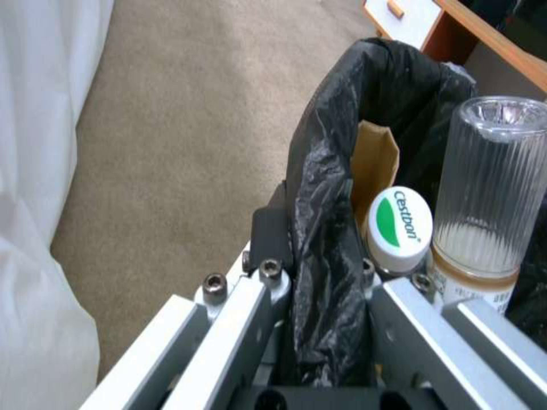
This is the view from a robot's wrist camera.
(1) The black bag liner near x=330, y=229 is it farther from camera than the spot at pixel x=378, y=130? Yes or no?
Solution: No
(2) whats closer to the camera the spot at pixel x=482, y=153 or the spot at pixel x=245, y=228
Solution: spot at pixel x=482, y=153
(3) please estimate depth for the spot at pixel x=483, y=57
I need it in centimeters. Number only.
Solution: 121.4
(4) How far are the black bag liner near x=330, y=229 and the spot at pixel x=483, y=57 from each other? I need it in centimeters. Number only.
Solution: 151.6
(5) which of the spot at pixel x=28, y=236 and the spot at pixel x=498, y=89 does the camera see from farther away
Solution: spot at pixel x=498, y=89
